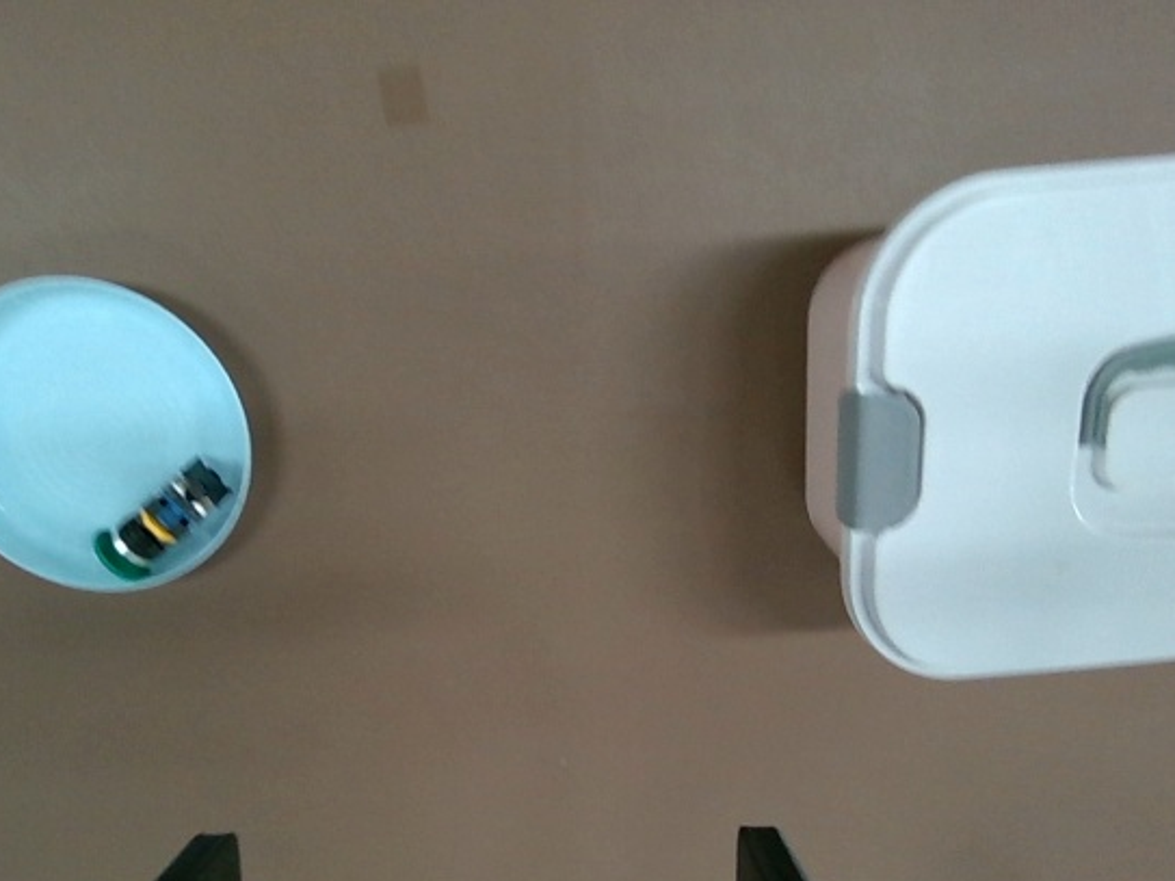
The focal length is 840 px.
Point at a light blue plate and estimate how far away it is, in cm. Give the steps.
Location: (72, 395)
Edge pixels: (85, 280), (85, 587)
Size in the image = 587 - 280 = 307 px
Actual size ≈ 18.3 cm
Distance = focal length × actual size / size in the image = 840 × 18.3 / 307 = 50.1 cm
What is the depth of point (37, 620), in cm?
53.8
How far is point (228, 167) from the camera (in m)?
0.466
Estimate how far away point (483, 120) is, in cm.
46.6
